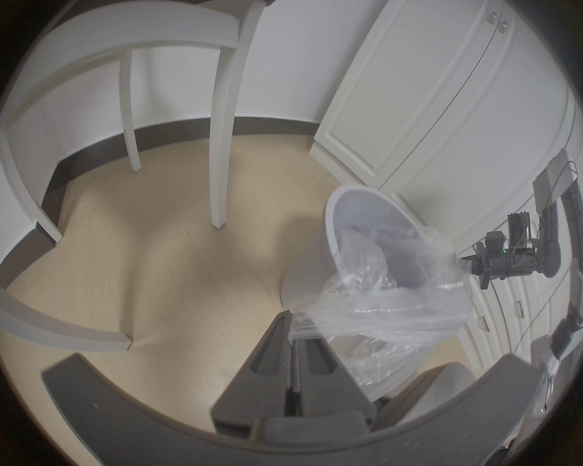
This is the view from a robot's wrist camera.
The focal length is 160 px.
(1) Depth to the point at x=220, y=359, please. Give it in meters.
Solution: 0.223 m
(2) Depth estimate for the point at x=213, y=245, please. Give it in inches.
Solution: 13.4 in
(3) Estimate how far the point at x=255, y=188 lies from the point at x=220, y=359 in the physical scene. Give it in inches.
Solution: 18.3 in
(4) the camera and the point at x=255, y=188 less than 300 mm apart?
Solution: No
